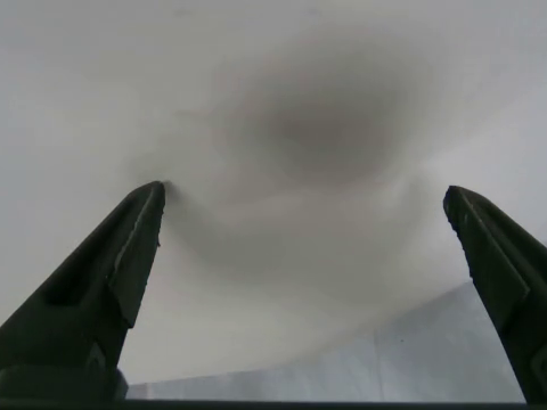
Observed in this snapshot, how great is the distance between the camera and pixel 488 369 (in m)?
0.584

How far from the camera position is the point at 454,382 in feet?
1.982

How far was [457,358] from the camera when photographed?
611 mm

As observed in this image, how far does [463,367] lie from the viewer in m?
0.604

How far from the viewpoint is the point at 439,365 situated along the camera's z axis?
2.042 feet
